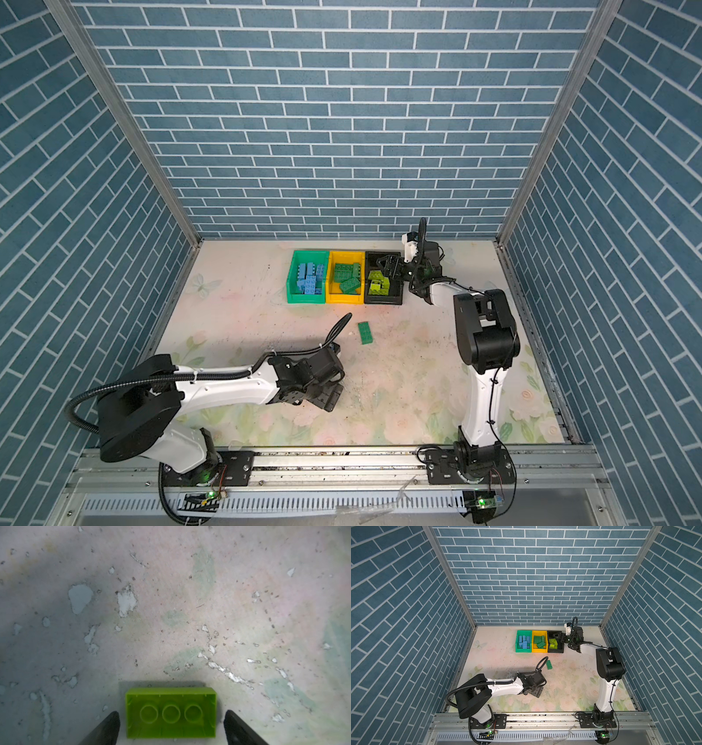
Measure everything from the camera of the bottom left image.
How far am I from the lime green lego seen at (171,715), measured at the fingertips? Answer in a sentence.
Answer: From the end effector fingertips to the lime green lego seen at (171,715) it is 0.5cm.
